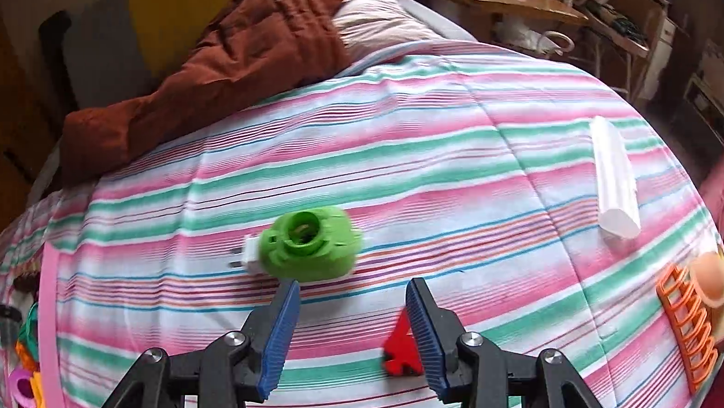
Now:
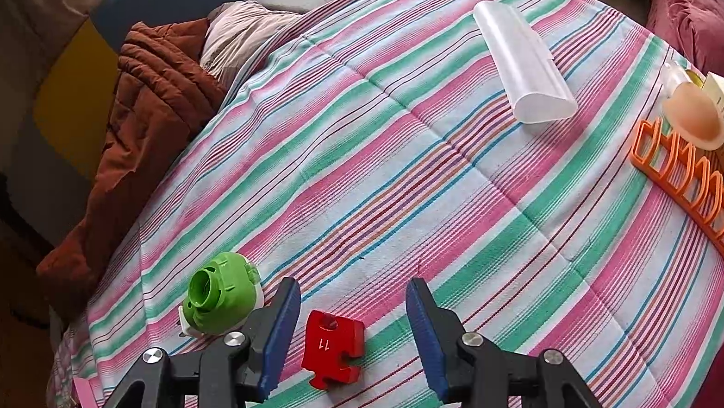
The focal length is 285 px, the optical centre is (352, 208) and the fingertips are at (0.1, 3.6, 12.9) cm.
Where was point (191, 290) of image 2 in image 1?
[282, 225]
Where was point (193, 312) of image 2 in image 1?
[275, 248]
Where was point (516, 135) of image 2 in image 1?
[593, 233]
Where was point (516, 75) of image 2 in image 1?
[612, 189]
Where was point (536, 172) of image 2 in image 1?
[598, 266]
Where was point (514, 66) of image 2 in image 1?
[612, 181]
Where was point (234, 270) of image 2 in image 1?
[348, 229]
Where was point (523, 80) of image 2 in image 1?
[615, 196]
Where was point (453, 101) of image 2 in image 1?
[558, 184]
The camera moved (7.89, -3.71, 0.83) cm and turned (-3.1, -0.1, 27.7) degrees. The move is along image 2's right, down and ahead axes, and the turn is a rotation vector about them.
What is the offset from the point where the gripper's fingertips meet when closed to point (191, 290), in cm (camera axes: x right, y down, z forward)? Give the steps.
Same point in image 1: (282, 225)
Lens distortion: too large to triangulate
Depth ≈ 17.0 cm
Right of the camera ≈ -11.2 cm
Down from the camera ≈ 5.7 cm
Offset = (right, down, depth) − fingertips = (-11.2, 5.7, 17.0) − (0.1, 3.6, 12.9) = (-11.3, 2.1, 4.1) cm
Would the fingertips close on that exact spot? no
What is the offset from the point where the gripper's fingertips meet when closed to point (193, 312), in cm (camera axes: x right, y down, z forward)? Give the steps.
Same point in image 1: (275, 248)
Lens distortion: too large to triangulate
Depth ≈ 17.1 cm
Right of the camera ≈ -11.4 cm
Down from the camera ≈ 7.4 cm
Offset = (right, down, depth) − fingertips = (-11.4, 7.4, 17.1) − (0.1, 3.6, 12.9) = (-11.5, 3.8, 4.2) cm
Would the fingertips close on that exact spot? no
